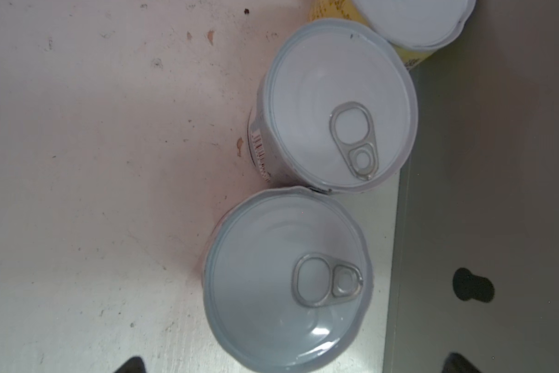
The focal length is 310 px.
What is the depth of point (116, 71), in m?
0.173
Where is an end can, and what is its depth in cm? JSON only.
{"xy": [287, 281], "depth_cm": 13.1}
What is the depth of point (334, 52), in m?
0.140
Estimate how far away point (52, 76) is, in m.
0.165
